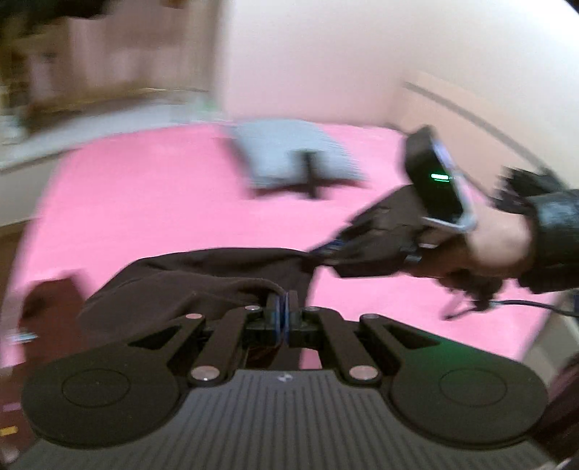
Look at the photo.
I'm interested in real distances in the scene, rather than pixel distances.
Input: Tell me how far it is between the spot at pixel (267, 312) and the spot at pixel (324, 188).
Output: 565 millimeters
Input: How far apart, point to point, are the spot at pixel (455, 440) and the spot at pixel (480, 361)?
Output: 32 millimeters
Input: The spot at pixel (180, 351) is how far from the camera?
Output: 73 millimeters
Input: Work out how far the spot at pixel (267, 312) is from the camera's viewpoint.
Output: 113 millimeters
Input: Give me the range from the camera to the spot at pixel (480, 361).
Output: 57 millimeters
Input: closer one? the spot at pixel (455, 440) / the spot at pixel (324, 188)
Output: the spot at pixel (455, 440)
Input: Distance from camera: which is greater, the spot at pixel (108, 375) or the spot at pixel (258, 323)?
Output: the spot at pixel (258, 323)
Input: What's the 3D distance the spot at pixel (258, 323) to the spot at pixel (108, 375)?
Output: 65 millimeters
